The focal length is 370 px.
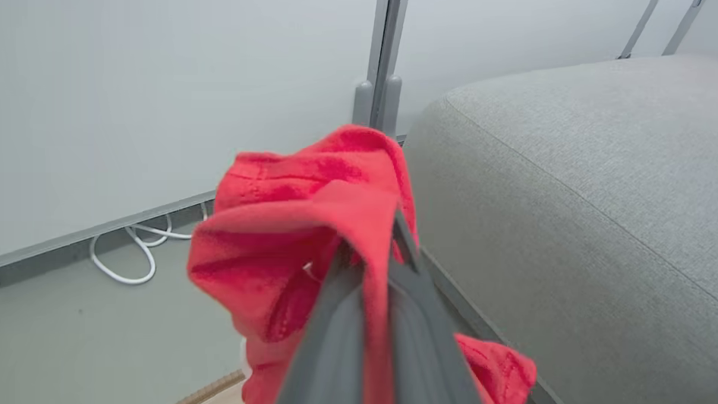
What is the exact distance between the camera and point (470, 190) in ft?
1.504

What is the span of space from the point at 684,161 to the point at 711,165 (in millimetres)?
33

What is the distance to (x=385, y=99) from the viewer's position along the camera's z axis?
2.614 ft

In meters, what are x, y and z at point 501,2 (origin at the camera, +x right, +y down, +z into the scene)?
(0.323, -0.452, 0.798)

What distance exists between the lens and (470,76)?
0.905 metres

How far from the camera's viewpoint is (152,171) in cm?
60.5

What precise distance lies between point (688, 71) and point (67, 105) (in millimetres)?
1017

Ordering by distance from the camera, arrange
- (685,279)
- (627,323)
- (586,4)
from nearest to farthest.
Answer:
(685,279) < (627,323) < (586,4)

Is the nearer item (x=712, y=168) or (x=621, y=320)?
(x=621, y=320)

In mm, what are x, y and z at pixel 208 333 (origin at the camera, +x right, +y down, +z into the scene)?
(-225, 199, 576)

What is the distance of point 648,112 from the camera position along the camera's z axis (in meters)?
0.459

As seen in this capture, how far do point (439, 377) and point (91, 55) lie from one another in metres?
0.576

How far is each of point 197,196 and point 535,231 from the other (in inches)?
22.09

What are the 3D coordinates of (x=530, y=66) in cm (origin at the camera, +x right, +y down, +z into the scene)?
(49.0, -38.7, 100.8)

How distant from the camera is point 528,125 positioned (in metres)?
0.438

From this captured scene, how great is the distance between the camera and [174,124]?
0.578 metres

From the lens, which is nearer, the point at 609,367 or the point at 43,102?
the point at 609,367

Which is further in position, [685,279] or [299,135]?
[299,135]

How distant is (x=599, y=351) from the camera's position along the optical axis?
1.144 feet

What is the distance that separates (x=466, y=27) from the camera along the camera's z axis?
0.797 meters

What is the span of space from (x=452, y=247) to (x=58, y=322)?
0.590m

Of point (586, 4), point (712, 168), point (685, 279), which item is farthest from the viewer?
point (586, 4)

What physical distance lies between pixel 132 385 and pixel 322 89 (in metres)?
0.546
